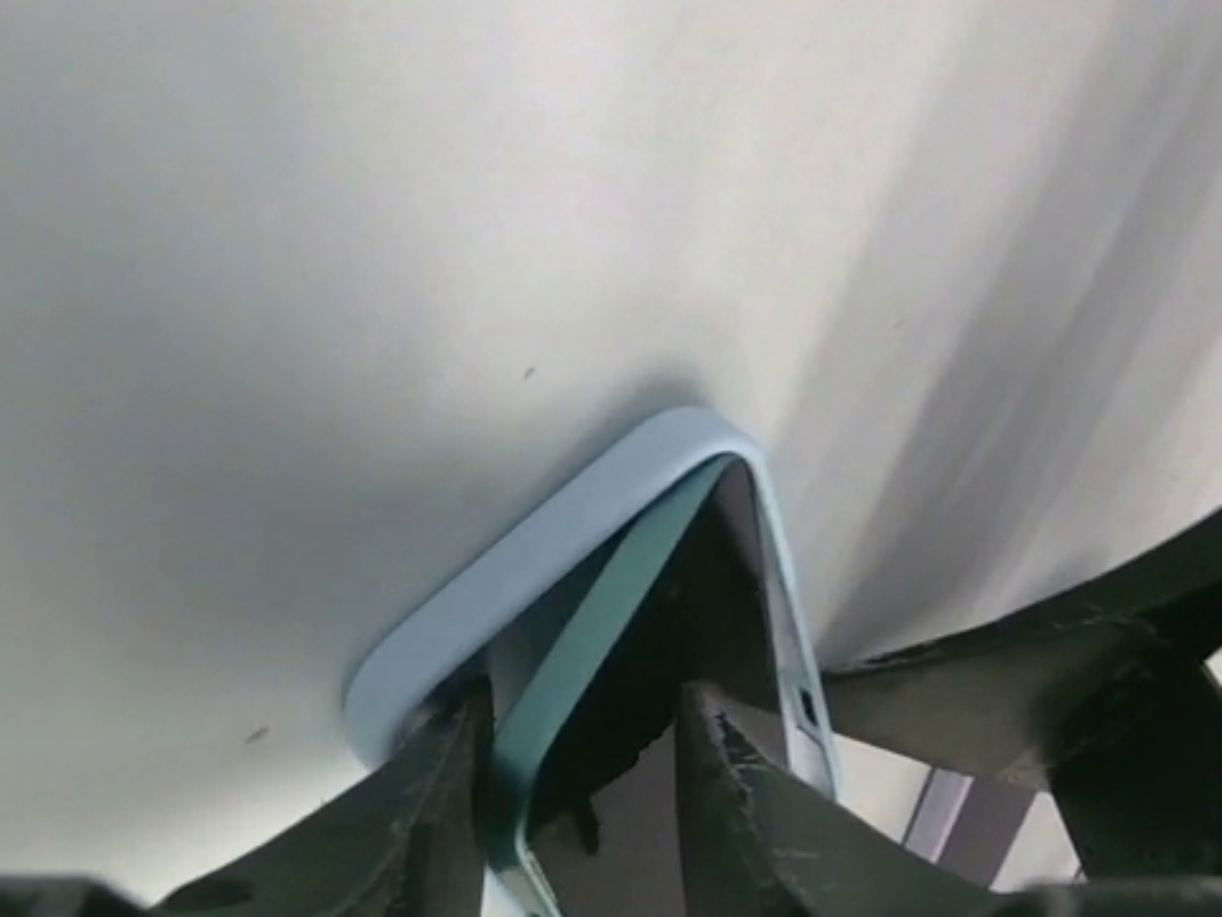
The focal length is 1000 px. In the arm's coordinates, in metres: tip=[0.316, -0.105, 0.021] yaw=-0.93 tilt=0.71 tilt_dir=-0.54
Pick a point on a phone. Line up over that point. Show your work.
Phone: at (683, 599)
Spot straight below the gripper: (582, 706)
Offset right in the image ≈ 0.017 m
Offset up in the image ≈ 0.013 m
Image right, in the arm's axes = (cos(yaw), sin(yaw)) = (cos(-0.93), sin(-0.93)) = (0.598, -0.802)
Image up, in the arm's axes = (-sin(yaw), cos(yaw)) = (0.802, 0.598)
Move = offset right × image right + offset up × image up = 0.017 × (0.598, -0.802) + 0.013 × (0.802, 0.598) = (0.021, -0.006) m
New position = tip + move = (0.316, -0.105) + (0.021, -0.006) = (0.337, -0.111) m
Distance to move = √(0.021² + (-0.006)²) = 0.022 m
Lined up before the move (within 0.02 m)? 0.022 ≥ 0.02, so no
